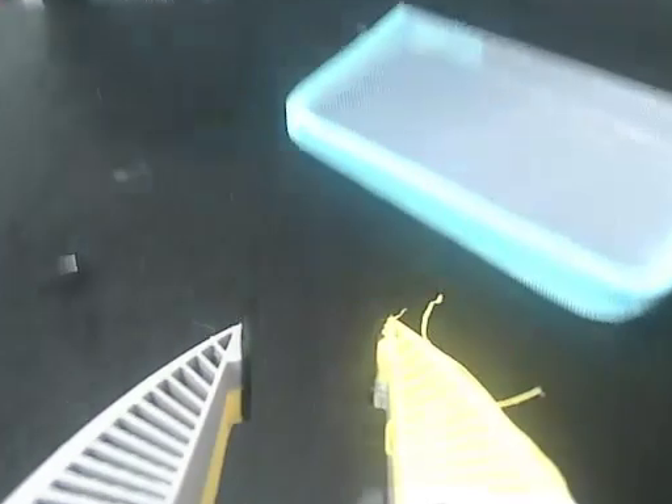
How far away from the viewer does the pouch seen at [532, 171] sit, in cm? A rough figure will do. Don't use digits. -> thirty-two centimetres
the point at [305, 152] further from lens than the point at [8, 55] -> no
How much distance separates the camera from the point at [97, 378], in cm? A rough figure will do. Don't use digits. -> twenty-six centimetres
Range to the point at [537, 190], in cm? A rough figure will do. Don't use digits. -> thirty-one centimetres
